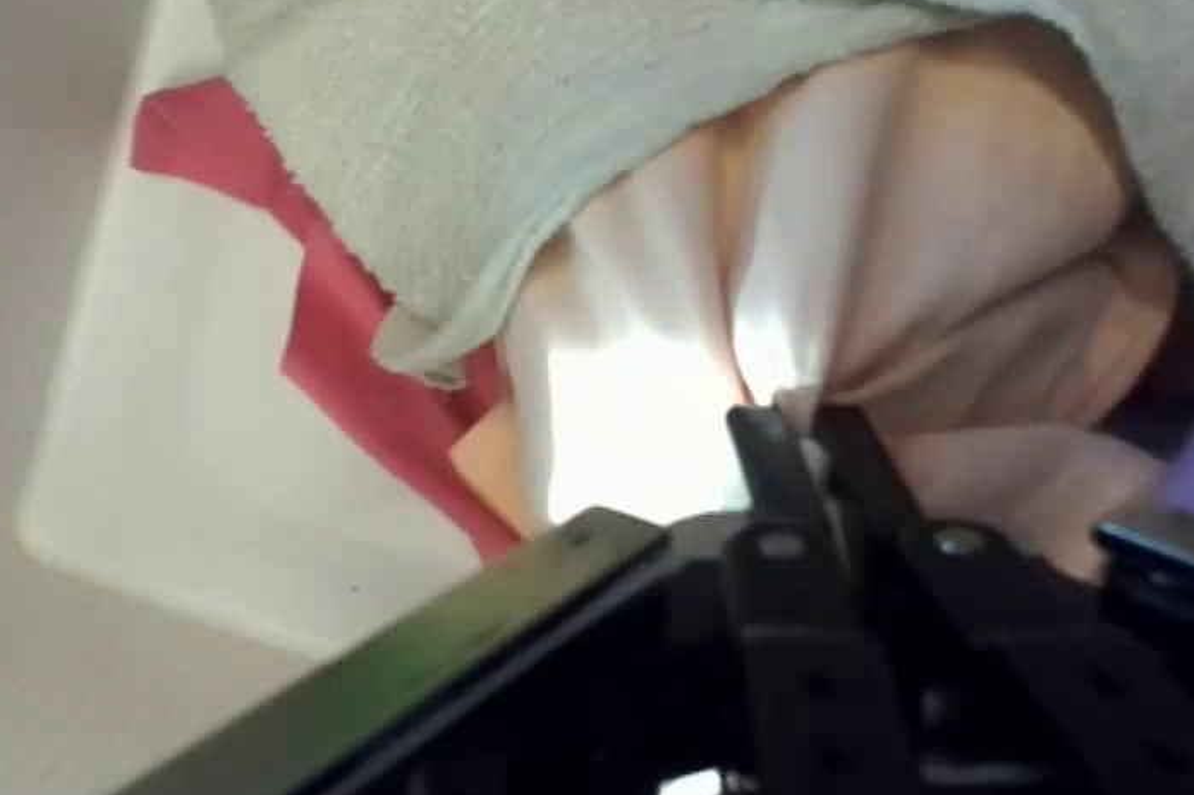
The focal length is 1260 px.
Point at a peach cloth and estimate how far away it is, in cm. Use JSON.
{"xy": [883, 253], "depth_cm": 17.5}
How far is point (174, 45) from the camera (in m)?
0.347
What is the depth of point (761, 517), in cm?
13.5
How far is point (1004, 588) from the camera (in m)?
0.119
